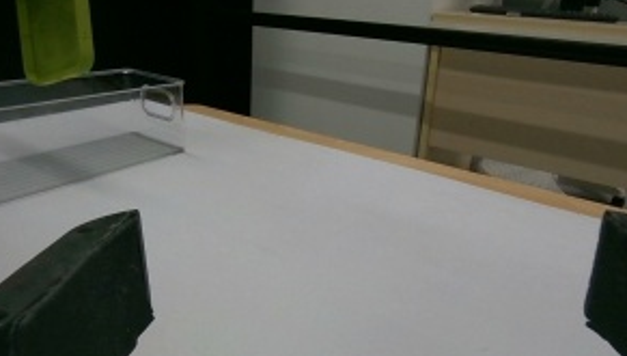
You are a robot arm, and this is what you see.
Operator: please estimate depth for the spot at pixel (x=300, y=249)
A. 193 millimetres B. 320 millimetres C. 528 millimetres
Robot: B.
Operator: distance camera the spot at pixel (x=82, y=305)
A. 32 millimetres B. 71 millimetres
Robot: B.
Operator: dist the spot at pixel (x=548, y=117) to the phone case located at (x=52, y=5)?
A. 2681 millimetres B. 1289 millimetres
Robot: B.
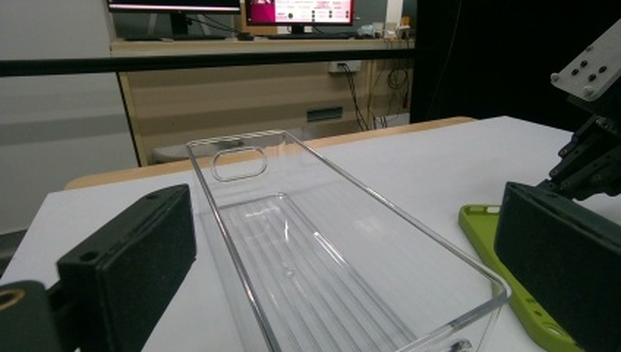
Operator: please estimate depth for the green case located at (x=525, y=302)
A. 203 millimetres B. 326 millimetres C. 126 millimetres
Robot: A.
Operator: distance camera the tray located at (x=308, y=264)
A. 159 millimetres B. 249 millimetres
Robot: B.
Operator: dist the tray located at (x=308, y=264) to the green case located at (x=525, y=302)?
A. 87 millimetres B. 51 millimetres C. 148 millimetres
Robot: C.
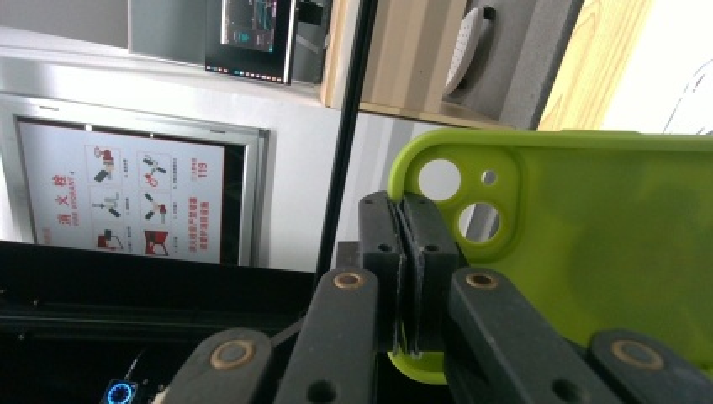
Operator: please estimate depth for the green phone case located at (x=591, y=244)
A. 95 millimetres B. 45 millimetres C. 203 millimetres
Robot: A.
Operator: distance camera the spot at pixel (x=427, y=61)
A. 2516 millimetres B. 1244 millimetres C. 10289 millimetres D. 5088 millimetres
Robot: B.
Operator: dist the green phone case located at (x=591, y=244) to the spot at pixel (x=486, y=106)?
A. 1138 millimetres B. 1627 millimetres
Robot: B.
